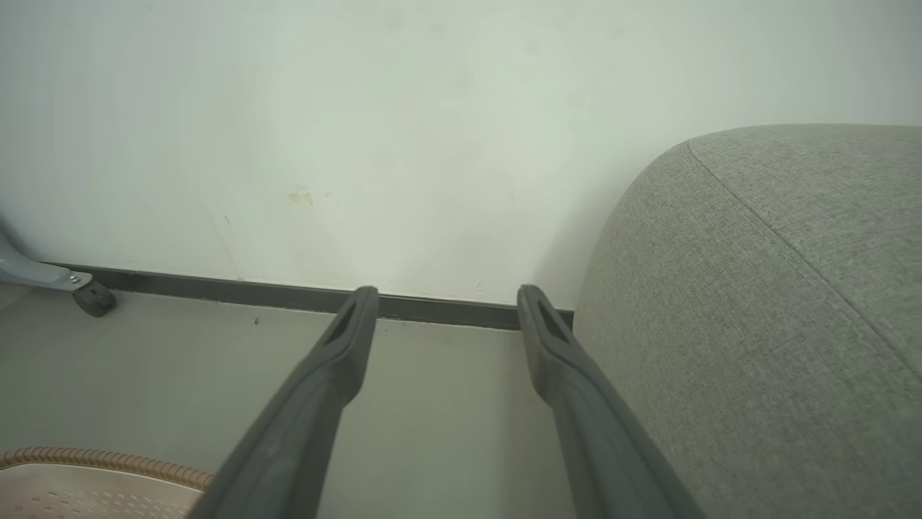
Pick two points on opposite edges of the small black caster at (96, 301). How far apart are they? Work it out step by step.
Actual size ≈ 5.4 cm
Edge pixels: (86, 285), (105, 314)
Size in pixels = √((105 - 86)² + (314 - 285)²) = 35 px
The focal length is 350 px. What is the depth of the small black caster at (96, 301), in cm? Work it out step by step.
Distance = focal length × actual size / size in pixels = 350 × 5.4 / 35 = 54.0 cm
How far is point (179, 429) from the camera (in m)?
0.414
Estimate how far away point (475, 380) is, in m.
0.458
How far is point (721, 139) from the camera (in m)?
0.243
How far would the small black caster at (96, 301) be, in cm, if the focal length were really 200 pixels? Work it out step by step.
Distance = focal length × actual size / size in pixels = 200 × 5.4 / 35 = 30.9 cm
